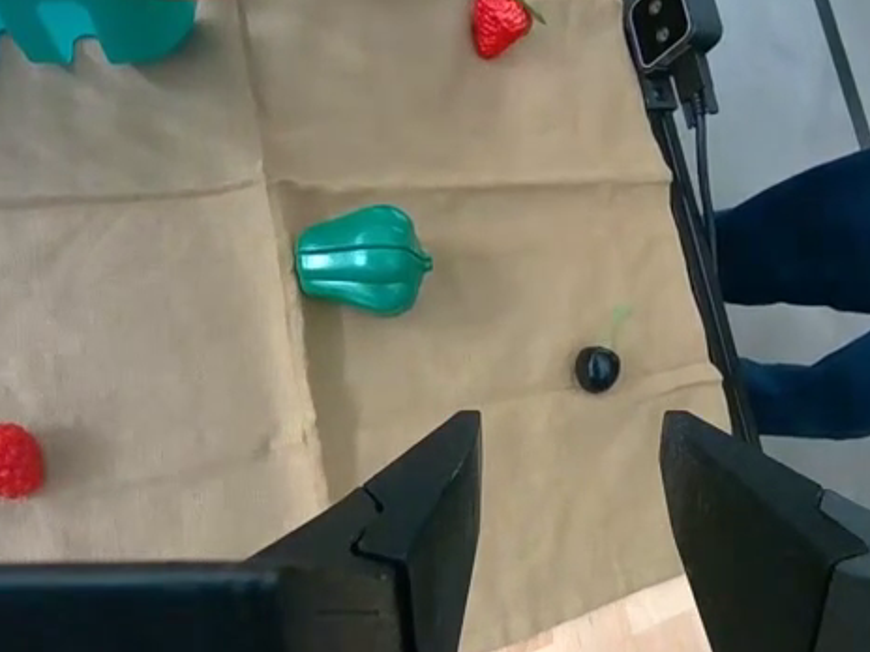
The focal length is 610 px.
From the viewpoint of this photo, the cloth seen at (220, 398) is 0.254 m away.
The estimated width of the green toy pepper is 0.058 m.
